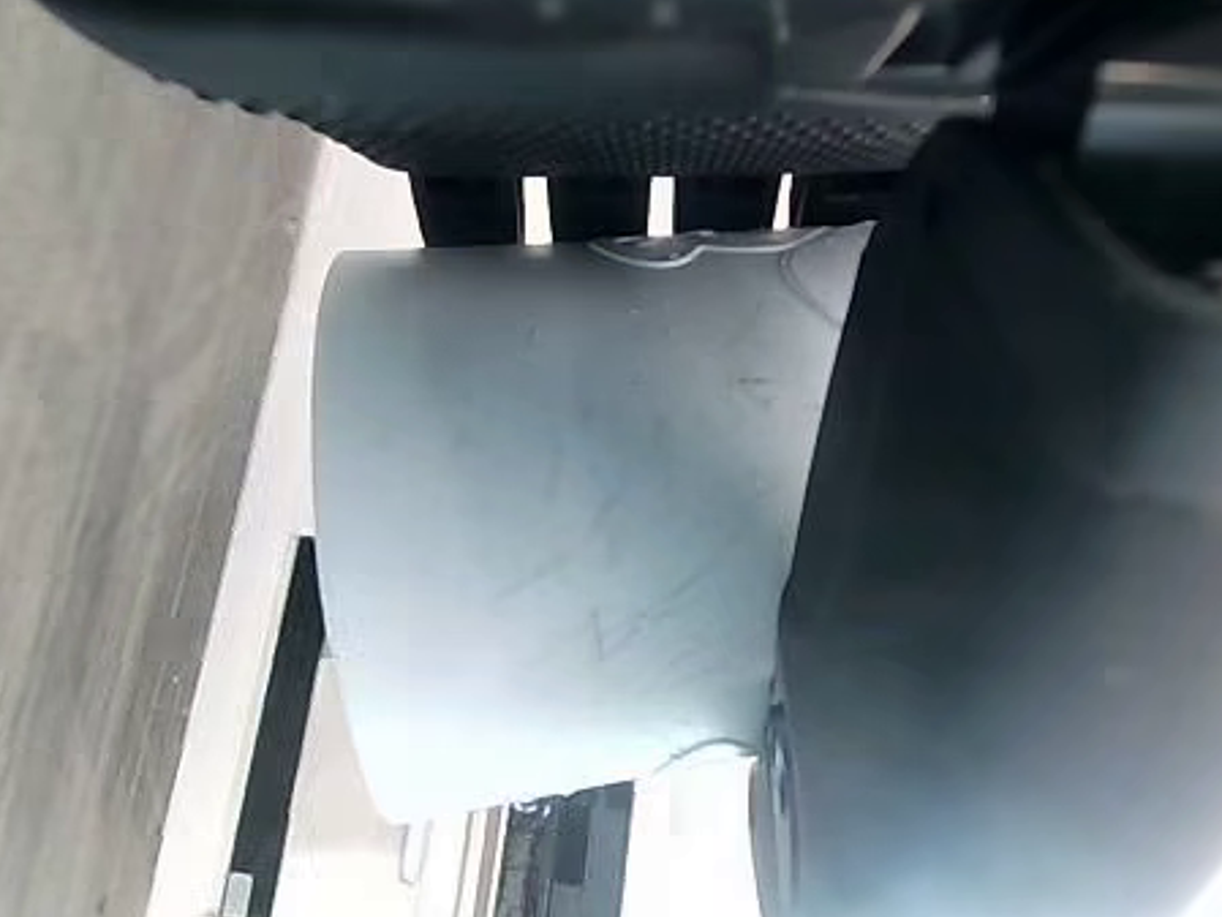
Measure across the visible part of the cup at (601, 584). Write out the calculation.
Real size: about 6.0 cm
Edges: (583, 246), (612, 781)
Apparent size = sqrt((612 - 583)^2 + (781 - 246)^2) = 536 px
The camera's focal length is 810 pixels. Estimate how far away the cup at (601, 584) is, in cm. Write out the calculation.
Distance = focal length * real size / apparent size = 810 * 6.0 / 536 = 9.1 cm
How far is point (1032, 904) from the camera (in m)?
0.063
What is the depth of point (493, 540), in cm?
8.3
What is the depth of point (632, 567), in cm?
8.2
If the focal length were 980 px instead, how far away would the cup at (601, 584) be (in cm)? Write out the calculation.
Distance = focal length * real size / apparent size = 980 * 6.0 / 536 = 11.0 cm
